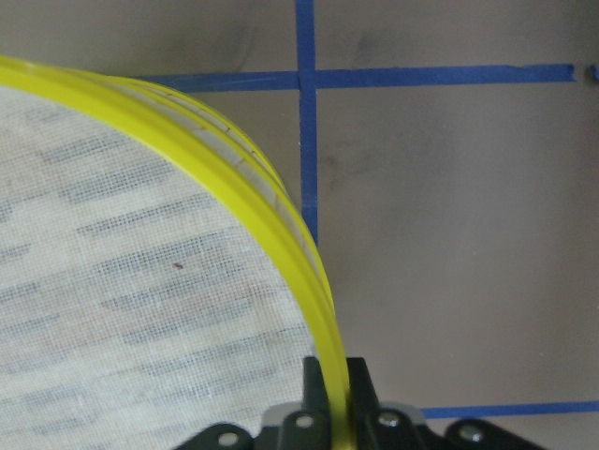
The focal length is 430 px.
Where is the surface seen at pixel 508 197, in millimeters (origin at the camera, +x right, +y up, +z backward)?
(129, 16, -273)

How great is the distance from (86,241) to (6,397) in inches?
3.09

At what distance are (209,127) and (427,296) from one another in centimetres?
21.7

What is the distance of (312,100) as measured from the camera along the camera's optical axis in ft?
0.82

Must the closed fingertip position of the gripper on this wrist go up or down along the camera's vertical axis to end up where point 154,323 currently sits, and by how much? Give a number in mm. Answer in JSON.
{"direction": "up", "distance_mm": 22}

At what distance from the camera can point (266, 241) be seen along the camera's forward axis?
103 millimetres

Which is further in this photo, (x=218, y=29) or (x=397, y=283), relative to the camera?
(x=397, y=283)

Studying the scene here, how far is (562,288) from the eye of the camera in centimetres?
29.5

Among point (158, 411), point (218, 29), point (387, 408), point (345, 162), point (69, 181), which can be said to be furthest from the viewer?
point (345, 162)

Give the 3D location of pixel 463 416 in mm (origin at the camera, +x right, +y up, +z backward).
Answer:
(123, -151, -335)

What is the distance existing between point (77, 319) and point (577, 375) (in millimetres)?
337

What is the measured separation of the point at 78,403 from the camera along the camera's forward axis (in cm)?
17.5

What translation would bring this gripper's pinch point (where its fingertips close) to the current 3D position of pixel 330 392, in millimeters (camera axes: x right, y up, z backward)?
(-3, 9, 30)

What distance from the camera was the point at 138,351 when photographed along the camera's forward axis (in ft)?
0.55

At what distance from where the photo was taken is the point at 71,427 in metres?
0.18

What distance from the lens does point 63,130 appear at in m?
0.14

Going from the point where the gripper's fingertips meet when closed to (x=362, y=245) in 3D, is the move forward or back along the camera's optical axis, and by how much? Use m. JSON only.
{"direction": "forward", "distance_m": 0.122}

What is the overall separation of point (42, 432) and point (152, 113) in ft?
0.50

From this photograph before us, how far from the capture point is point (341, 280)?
0.950 feet

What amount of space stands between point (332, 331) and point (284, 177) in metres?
0.16

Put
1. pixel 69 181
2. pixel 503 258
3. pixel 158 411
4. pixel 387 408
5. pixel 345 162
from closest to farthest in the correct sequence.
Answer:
pixel 387 408 < pixel 69 181 < pixel 158 411 < pixel 345 162 < pixel 503 258

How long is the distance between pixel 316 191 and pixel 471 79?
0.11m

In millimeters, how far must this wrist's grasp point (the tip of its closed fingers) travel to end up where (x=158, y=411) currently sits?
73

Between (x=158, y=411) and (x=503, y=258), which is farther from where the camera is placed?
(x=503, y=258)

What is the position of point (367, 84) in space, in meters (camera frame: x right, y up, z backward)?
(0.036, 0.079, -0.249)

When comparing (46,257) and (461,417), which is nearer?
(46,257)

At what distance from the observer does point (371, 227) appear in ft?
0.91
